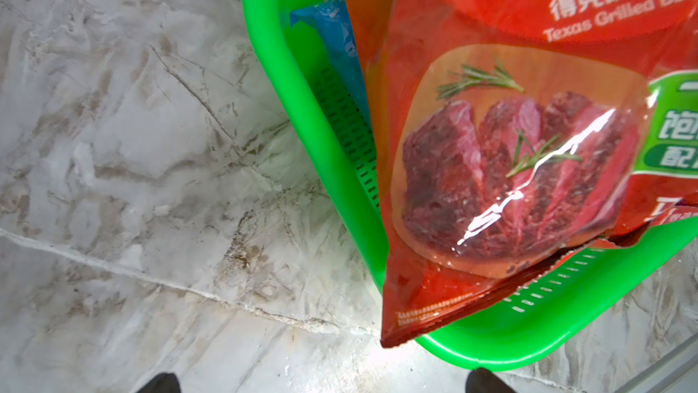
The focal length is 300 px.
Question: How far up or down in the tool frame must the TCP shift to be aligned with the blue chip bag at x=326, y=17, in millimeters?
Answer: 104 millimetres up

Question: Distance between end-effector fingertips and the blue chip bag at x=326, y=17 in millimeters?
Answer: 175 millimetres

